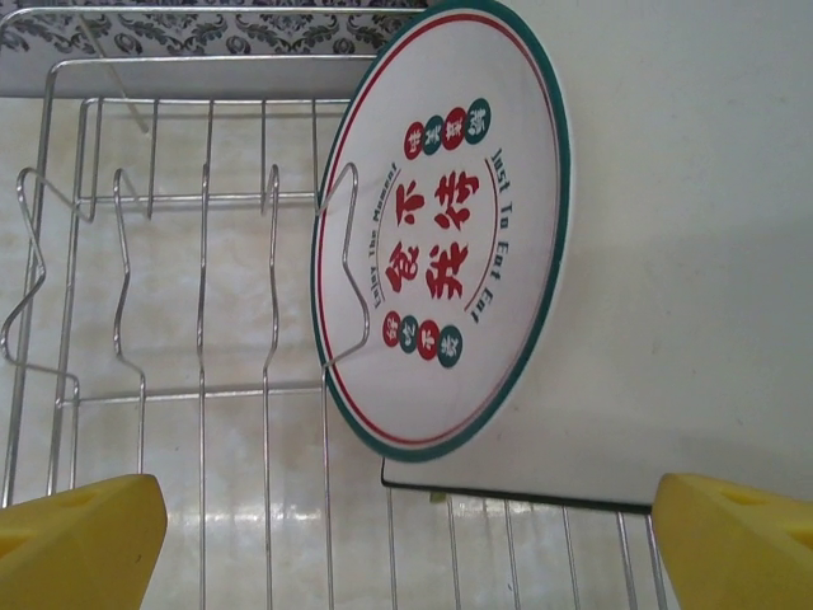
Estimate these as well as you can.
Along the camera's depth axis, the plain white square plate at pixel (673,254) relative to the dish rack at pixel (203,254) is closer.
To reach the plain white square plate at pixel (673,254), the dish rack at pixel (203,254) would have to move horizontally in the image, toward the right.
